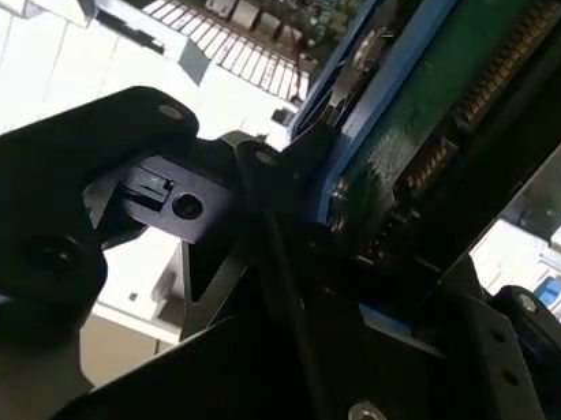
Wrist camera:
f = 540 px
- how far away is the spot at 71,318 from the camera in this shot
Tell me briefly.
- 2.8 inches.
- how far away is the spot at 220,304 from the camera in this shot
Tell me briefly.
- 3.9 inches.
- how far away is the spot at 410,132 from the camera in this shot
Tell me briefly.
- 4.2 inches.
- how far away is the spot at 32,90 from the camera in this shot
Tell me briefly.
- 19.0 inches.
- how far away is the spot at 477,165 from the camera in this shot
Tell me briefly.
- 3.8 inches.
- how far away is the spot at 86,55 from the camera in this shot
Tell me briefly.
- 18.0 inches.
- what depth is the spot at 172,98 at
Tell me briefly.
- Roughly 4.6 inches from the viewpoint.
